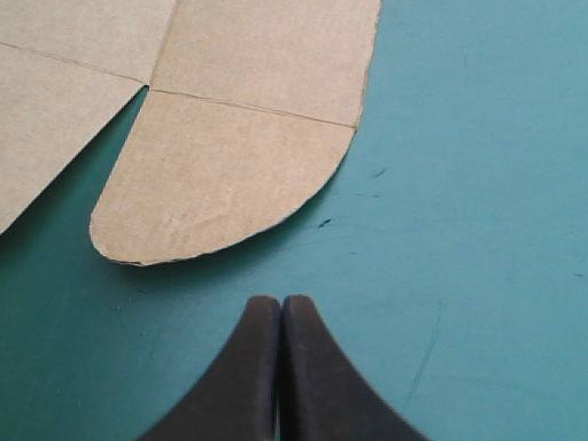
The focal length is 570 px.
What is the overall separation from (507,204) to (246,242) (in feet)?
0.36

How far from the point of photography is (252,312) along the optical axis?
0.358ft

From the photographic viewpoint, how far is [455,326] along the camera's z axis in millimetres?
225

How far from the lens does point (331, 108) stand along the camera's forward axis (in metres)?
0.26

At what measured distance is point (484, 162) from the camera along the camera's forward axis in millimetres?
249

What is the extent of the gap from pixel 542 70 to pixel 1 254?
251 mm

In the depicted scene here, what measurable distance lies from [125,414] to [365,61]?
0.600ft

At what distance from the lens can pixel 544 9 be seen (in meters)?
0.28

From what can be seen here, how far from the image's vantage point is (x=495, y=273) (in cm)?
23.2

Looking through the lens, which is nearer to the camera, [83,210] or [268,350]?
[268,350]

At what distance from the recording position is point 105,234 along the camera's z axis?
222 millimetres

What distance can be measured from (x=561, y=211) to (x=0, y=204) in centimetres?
23.3

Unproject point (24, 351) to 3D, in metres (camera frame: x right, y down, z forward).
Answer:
(-0.103, 0.050, 0.218)

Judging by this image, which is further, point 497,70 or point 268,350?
point 497,70

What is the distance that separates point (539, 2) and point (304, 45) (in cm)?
11.8

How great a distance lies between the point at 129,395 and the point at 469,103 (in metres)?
0.19

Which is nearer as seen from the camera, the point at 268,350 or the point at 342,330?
the point at 268,350

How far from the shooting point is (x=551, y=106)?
259 mm

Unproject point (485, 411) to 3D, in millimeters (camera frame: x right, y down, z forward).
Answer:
(69, 69, 214)

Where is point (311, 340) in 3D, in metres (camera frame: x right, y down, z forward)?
(0.003, 0.021, 0.099)

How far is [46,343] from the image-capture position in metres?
0.22
